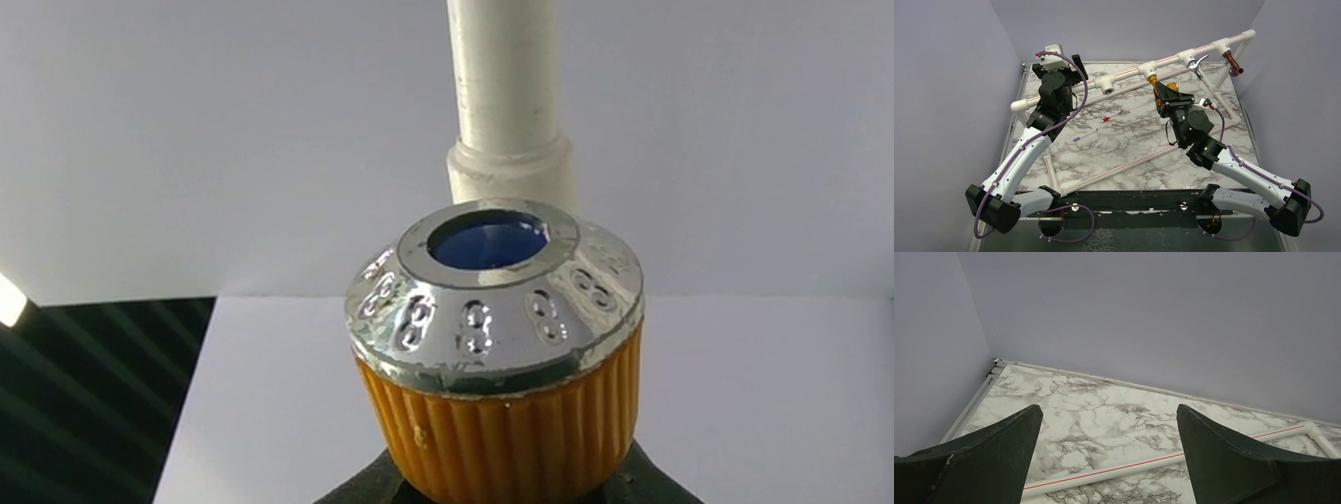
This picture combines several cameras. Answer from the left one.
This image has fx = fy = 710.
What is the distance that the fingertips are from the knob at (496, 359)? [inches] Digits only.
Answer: 2.9
